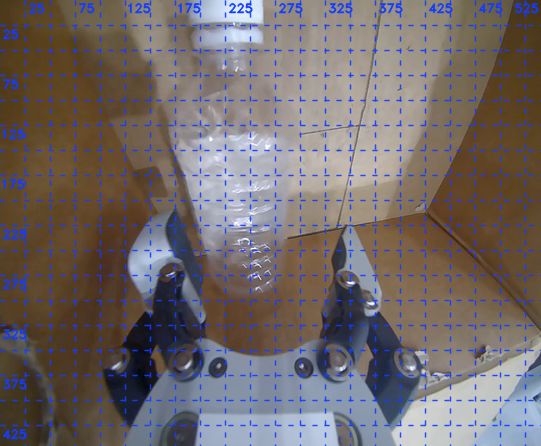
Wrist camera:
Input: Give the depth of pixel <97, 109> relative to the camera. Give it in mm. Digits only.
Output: 113
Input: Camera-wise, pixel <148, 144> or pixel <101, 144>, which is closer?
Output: pixel <101, 144>
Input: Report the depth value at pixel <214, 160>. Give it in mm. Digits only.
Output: 110
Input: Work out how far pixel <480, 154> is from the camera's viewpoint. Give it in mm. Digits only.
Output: 164
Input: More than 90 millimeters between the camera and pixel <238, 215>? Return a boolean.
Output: true
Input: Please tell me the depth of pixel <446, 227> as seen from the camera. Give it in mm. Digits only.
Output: 212
